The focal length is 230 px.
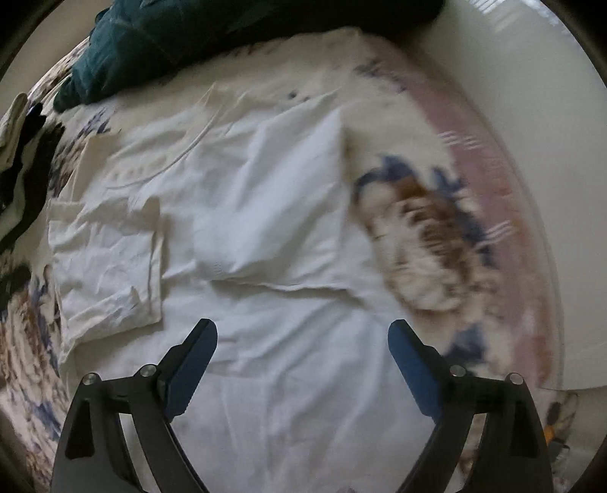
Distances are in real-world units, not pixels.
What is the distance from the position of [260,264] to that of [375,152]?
0.646 ft

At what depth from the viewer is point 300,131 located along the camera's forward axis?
0.234 meters

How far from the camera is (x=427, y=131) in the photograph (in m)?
0.287

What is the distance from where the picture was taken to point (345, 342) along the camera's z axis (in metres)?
0.186

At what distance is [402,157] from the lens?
0.265m

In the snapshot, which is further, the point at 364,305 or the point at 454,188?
the point at 454,188

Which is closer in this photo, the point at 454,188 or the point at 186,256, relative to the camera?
the point at 186,256

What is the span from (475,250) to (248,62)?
43.6cm

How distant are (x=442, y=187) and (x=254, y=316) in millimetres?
277

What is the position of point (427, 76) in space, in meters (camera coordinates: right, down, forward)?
(0.268, -0.382, 0.338)

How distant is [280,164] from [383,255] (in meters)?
0.141

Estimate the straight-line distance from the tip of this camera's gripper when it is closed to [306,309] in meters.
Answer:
0.064

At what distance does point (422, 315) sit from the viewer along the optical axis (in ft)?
0.717

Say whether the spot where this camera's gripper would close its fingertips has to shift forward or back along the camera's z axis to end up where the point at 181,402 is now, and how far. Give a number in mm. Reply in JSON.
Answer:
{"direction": "back", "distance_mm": 66}

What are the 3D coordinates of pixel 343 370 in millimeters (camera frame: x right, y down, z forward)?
(35, 99, 179)

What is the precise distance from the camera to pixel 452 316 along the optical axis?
0.726ft

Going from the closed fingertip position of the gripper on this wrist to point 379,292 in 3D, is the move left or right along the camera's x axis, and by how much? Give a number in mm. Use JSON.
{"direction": "right", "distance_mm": 68}

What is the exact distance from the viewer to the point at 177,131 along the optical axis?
225mm

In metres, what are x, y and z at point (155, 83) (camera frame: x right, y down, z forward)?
(-0.243, -0.281, 0.246)

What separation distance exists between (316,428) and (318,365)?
0.198ft

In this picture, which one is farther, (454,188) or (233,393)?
(454,188)

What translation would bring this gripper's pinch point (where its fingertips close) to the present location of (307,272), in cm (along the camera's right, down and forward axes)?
(0.3, -2.1, 7.1)

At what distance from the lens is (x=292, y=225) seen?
207mm

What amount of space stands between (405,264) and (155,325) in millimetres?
260

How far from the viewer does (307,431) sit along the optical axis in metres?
0.158
